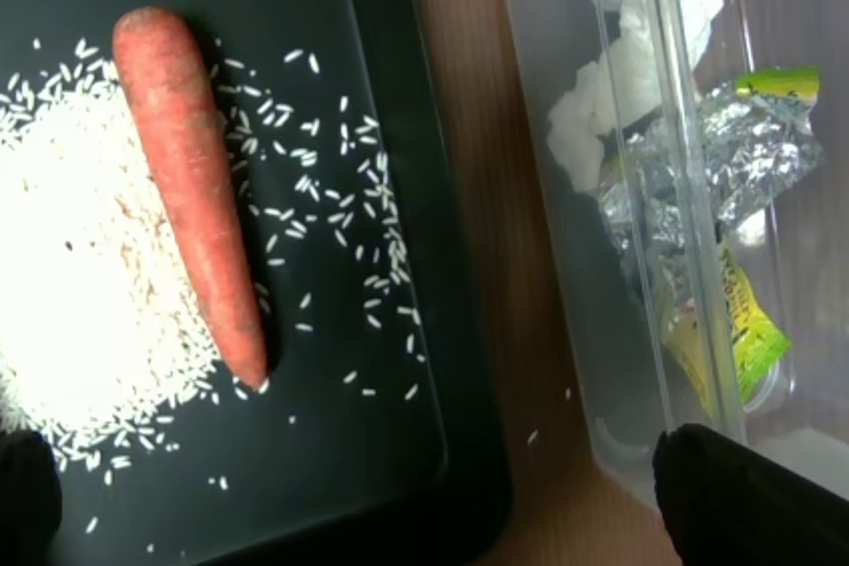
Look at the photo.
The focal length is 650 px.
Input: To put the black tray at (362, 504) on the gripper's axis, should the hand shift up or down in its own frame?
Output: down
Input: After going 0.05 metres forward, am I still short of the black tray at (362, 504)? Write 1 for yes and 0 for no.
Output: 1
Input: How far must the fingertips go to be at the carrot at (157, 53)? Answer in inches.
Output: 6.5
